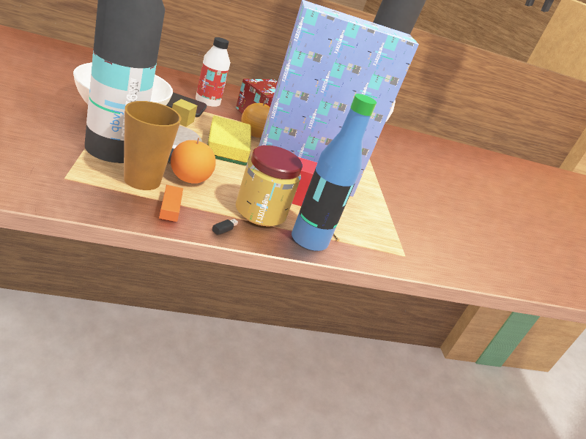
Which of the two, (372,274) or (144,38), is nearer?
(144,38)

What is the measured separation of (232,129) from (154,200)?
0.859ft

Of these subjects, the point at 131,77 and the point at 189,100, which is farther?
the point at 189,100

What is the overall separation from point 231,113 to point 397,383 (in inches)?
49.53

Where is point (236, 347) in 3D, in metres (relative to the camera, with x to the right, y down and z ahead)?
(-0.197, 0.449, 1.788)

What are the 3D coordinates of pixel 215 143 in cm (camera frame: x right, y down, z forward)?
(-13.4, -13.1, 87.9)

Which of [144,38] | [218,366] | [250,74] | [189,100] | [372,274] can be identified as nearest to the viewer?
[144,38]

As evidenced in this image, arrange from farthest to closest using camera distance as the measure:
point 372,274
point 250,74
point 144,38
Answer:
point 250,74, point 372,274, point 144,38

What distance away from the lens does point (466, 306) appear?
198.8 centimetres

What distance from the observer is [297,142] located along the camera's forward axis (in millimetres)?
871

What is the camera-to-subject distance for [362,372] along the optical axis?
1872 millimetres

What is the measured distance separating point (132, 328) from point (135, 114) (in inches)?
45.51

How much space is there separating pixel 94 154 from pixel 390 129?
0.78 meters

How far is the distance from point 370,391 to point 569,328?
2.908 ft

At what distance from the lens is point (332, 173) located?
2.253 ft

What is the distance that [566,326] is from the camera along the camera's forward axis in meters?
2.03

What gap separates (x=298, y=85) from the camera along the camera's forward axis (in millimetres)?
816

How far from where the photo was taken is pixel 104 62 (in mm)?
706

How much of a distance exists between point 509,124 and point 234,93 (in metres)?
0.87

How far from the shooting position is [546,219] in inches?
44.57

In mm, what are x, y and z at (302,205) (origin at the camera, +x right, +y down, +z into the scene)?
(14, -21, 742)

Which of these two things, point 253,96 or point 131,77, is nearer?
point 131,77

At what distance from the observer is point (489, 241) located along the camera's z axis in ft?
3.15
